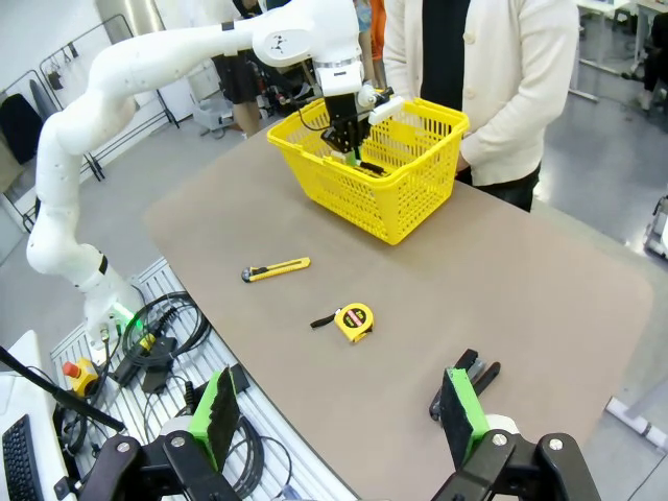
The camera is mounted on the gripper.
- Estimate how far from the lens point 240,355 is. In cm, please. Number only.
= 64.1
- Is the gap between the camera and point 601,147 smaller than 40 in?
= no
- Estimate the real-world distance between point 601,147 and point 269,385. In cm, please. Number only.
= 271.2
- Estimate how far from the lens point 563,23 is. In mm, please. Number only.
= 484
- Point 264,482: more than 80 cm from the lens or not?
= no
